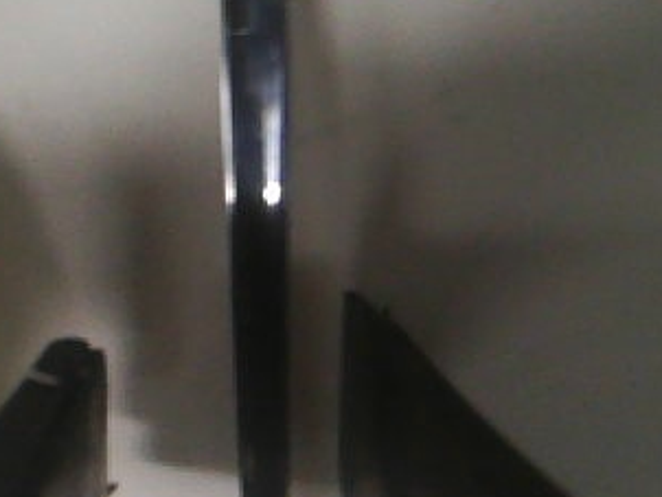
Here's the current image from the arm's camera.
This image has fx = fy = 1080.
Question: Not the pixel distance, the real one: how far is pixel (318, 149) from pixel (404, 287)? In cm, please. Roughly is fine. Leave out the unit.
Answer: 2

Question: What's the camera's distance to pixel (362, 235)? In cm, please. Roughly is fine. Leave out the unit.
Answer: 13

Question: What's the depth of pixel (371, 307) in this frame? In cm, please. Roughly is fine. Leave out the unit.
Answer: 13

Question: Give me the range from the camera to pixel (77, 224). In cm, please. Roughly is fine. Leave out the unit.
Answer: 13

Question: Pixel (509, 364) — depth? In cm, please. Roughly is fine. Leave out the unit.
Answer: 13

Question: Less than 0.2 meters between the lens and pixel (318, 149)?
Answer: Yes

